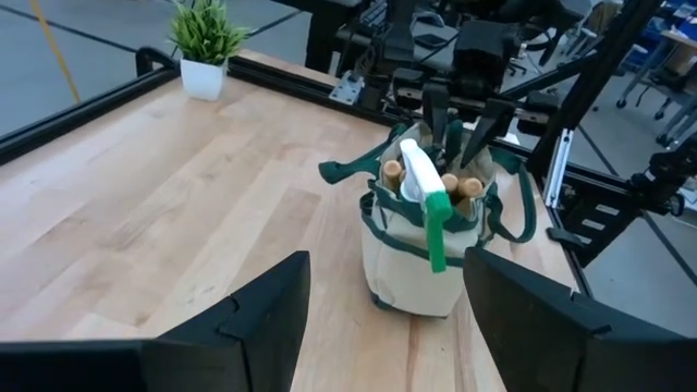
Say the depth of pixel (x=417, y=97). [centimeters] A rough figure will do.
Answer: 43 centimetres.
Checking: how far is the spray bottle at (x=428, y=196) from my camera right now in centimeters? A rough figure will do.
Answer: 23 centimetres.
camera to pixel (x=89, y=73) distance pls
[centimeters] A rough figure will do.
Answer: 249 centimetres.
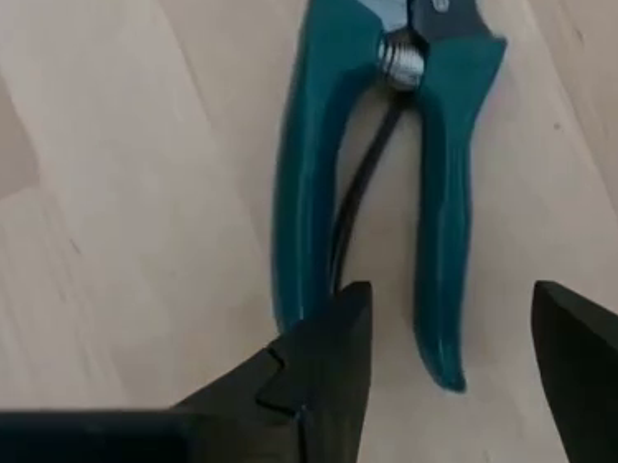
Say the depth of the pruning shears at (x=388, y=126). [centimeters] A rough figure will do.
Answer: 14 centimetres.
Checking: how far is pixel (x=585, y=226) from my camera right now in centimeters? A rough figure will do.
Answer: 14 centimetres.
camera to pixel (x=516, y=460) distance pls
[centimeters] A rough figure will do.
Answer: 14 centimetres.
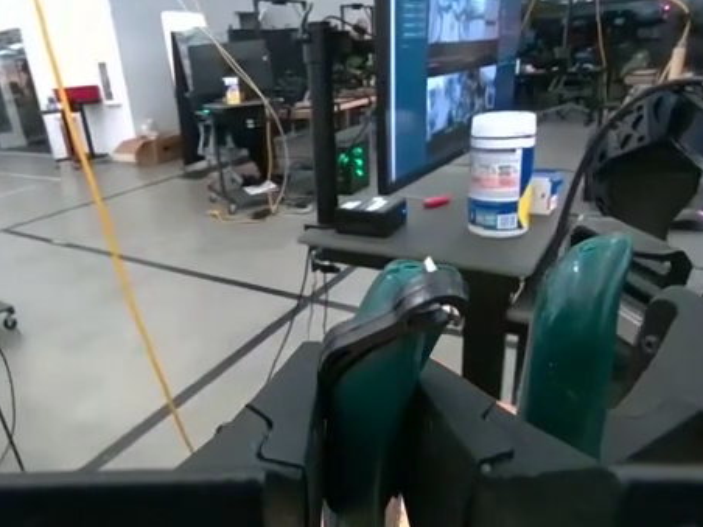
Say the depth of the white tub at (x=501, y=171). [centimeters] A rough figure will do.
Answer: 94 centimetres.
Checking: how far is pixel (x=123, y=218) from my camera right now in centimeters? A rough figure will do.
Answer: 505 centimetres.
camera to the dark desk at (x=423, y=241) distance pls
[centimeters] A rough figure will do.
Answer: 99 centimetres.
